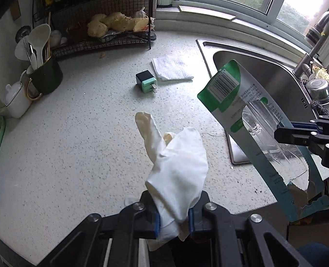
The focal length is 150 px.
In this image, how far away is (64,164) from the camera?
8.94 inches

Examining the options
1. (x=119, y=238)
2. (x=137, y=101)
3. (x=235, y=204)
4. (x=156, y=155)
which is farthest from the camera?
(x=137, y=101)

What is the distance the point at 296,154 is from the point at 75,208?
318 millimetres

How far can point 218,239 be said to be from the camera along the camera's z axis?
0.053 m

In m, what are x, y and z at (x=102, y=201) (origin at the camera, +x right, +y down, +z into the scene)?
(-0.103, 0.108, 0.207)

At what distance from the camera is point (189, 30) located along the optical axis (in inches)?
16.71

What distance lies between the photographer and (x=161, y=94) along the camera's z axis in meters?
0.299

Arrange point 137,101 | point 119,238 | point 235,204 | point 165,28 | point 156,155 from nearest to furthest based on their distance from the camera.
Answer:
point 119,238 → point 156,155 → point 235,204 → point 137,101 → point 165,28

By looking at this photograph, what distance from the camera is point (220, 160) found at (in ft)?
0.803

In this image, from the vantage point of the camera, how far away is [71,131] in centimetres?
25.6

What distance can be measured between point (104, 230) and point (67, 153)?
0.229 m

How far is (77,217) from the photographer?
0.190 metres

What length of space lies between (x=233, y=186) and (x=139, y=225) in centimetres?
20.9

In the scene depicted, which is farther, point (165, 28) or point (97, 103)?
point (165, 28)

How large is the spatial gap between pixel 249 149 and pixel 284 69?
57.3cm

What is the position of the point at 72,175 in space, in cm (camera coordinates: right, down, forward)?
(-16.6, 7.2, 22.1)

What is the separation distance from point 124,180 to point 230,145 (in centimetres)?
19.5

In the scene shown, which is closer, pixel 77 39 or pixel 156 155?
pixel 156 155

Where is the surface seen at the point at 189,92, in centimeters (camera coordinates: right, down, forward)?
(5.2, -8.8, 30.6)

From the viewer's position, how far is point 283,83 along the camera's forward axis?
1.478 ft

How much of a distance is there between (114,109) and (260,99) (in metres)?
0.249

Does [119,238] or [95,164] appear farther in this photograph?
[95,164]

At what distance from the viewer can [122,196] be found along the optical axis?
213 millimetres
